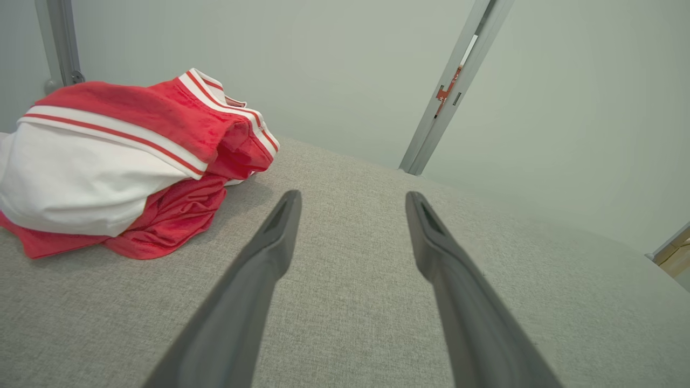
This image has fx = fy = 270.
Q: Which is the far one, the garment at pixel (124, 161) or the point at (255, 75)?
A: The point at (255, 75)
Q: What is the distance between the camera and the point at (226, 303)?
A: 61 millimeters
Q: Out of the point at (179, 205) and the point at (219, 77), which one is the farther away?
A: The point at (219, 77)
